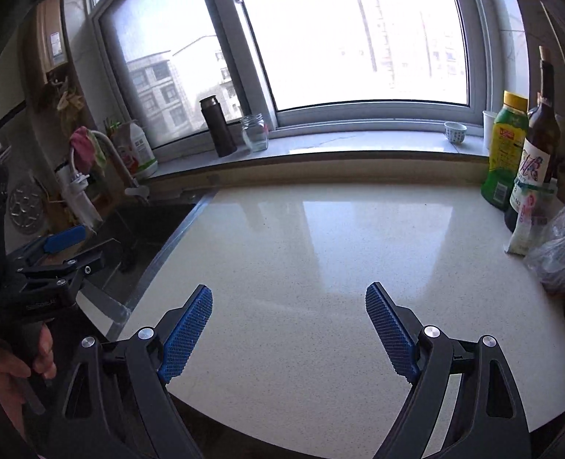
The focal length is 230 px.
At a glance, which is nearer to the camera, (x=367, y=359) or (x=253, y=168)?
(x=367, y=359)

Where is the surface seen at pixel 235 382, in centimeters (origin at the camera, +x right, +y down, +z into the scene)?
(-6.0, 19.4, 23.4)

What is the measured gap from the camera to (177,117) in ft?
2.48

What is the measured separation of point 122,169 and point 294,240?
2.273ft

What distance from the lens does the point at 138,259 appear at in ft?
2.80

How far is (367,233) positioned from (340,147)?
0.736ft

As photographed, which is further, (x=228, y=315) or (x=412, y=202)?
(x=412, y=202)

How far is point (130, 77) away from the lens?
64.1 cm

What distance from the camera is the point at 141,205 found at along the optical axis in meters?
0.75

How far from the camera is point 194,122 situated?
2.466 ft

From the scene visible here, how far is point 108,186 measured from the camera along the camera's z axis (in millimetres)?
922

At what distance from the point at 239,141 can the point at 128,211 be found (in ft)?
1.95

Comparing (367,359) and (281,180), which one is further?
(281,180)

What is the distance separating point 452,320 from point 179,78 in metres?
1.01

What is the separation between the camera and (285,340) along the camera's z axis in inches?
10.47

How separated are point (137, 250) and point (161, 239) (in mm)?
203

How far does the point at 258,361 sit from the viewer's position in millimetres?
252

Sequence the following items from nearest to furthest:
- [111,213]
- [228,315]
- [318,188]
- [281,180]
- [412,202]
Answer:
[228,315], [412,202], [318,188], [281,180], [111,213]

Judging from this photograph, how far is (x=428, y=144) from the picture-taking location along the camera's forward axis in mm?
403

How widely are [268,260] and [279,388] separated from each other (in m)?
0.21

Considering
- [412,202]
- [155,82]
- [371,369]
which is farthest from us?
[155,82]

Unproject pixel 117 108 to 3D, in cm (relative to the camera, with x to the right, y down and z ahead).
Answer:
(-73.6, -53.2, 69.3)

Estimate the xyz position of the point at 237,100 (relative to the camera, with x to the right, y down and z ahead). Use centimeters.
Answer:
(-15.1, -42.4, 65.0)
